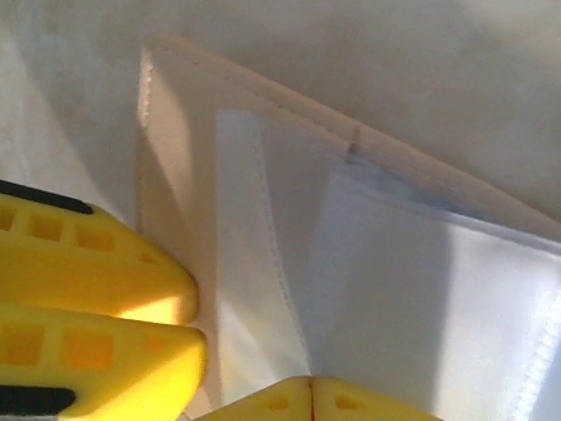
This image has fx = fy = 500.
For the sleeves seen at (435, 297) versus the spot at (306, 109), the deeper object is the spot at (306, 109).
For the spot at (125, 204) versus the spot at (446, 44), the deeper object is the spot at (125, 204).
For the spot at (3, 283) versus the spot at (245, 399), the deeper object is the spot at (3, 283).
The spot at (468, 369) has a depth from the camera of 8.1 centimeters.
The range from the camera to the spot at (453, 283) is 8.2 centimeters.
